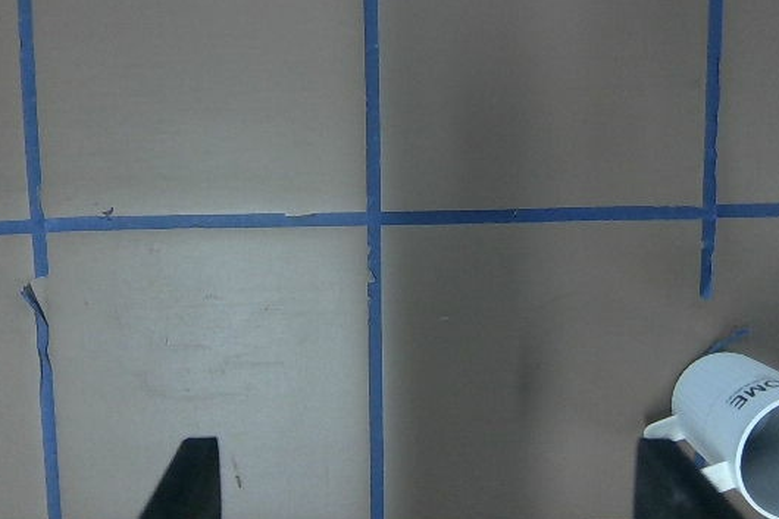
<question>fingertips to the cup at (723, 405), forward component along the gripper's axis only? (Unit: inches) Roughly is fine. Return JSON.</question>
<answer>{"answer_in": 11}</answer>
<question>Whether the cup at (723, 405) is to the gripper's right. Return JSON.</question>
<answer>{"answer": true}</answer>
